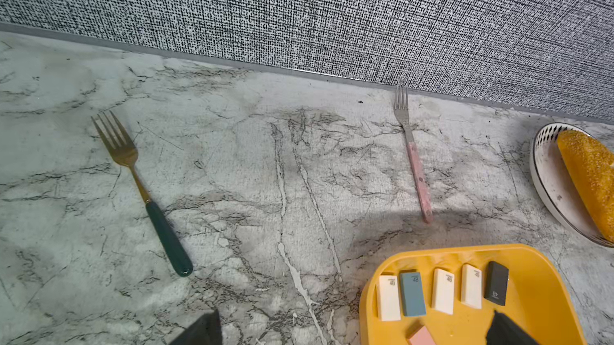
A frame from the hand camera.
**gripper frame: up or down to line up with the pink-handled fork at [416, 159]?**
Shift down.

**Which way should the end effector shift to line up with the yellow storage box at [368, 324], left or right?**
Easy: right.

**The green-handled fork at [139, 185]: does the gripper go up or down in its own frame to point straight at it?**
Move the gripper down.

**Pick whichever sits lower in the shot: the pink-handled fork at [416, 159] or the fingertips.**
The fingertips are lower in the shot.

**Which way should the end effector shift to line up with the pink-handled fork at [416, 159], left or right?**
Easy: right.

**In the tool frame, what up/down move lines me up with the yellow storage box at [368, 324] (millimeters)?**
Go 135 mm down.

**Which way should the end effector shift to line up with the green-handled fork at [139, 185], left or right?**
Easy: left.

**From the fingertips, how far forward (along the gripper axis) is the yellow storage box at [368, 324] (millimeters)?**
Looks like 96 mm.

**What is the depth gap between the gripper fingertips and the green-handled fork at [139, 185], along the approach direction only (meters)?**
Approx. 0.191 m.

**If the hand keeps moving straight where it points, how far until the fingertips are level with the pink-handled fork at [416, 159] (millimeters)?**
About 300 mm, forward only.

